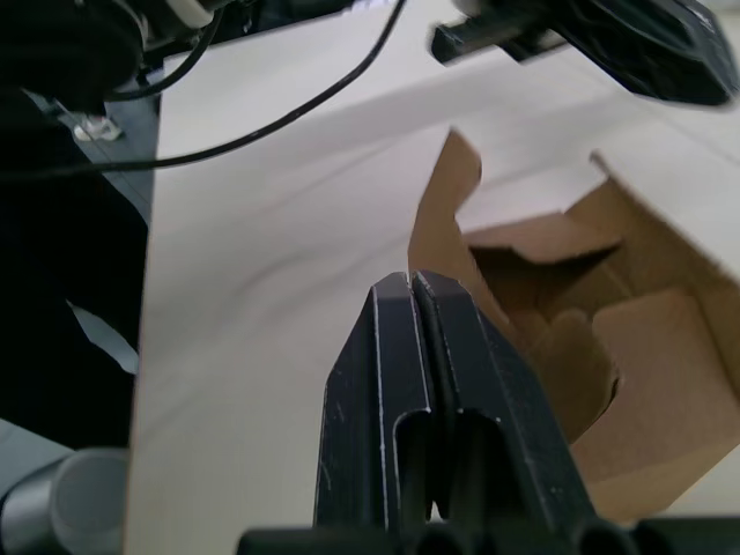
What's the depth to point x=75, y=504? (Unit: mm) Approx. 323mm.
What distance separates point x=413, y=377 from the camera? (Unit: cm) Approx. 6.2cm.
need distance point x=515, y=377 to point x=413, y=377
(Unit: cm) Approx. 1.4cm.
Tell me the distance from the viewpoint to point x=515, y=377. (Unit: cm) Approx. 6.3cm.
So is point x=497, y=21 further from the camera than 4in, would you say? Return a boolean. True
